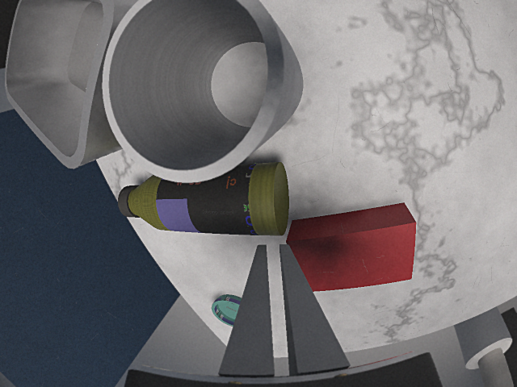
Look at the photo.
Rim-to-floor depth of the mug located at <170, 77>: 92 millimeters
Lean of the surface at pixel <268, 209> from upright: 79 deg
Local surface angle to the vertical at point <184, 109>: 2 deg
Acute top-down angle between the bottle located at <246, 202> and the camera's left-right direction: 9 deg
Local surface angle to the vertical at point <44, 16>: 0 deg
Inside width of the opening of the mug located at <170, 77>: 67 millimeters
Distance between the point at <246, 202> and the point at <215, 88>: 88 millimeters
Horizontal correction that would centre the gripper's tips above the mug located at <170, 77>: 98 millimeters
